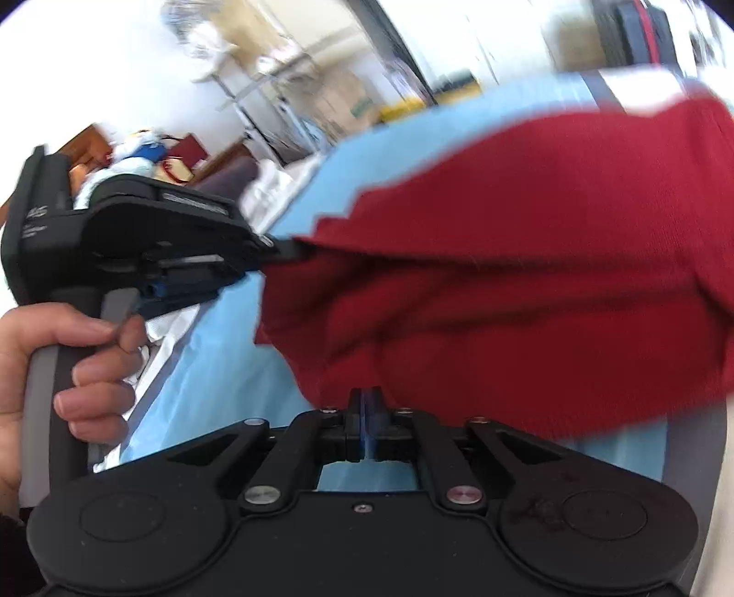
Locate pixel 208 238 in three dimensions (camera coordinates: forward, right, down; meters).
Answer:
(0.185, -0.091, -0.048)

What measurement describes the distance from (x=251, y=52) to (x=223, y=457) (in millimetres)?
2324

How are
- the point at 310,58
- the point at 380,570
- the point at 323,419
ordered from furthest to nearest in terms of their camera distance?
the point at 310,58
the point at 323,419
the point at 380,570

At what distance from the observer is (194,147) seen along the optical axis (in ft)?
4.314

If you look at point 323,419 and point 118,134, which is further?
point 118,134

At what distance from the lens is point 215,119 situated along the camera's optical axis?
1544 millimetres

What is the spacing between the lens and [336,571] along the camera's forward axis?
40mm

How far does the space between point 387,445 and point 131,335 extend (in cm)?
15.3

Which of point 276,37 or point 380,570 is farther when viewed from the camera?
point 276,37

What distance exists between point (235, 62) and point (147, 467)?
2391mm

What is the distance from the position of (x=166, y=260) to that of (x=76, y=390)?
98mm

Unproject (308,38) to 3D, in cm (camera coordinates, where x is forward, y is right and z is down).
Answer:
(144.7, -30.8, -159.6)

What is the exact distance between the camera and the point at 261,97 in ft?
5.479

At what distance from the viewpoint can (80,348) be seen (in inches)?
5.53

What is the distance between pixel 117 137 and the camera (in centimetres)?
109.8

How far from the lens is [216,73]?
4.762ft

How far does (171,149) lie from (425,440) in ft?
5.277

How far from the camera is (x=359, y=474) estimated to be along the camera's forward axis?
6.88 inches

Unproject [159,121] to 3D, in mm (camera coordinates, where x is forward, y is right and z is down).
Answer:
(1275, -1007, -982)

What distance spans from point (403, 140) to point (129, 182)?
0.476 meters

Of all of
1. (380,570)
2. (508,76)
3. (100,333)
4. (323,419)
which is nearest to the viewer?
(380,570)

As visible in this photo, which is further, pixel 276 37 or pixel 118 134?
pixel 276 37

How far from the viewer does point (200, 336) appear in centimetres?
41.8
